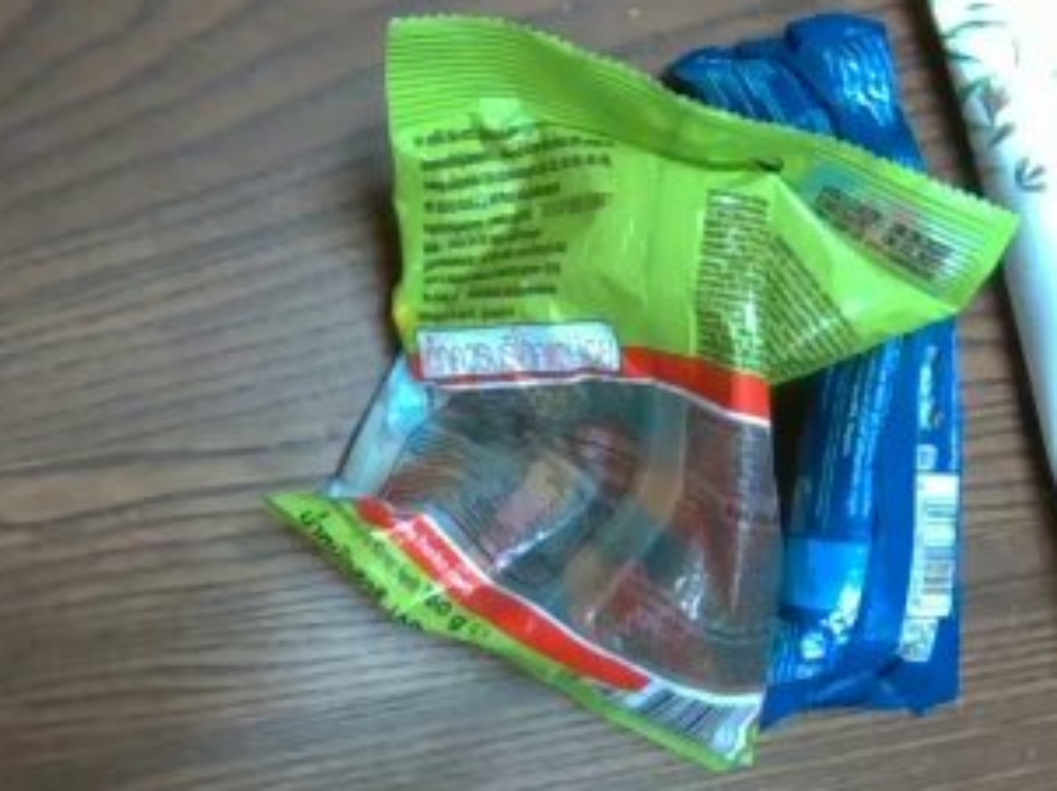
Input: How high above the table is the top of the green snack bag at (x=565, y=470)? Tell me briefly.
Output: Its top is 7.2 cm up.
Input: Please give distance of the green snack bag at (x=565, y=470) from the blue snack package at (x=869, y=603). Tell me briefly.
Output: About 8.3 cm.
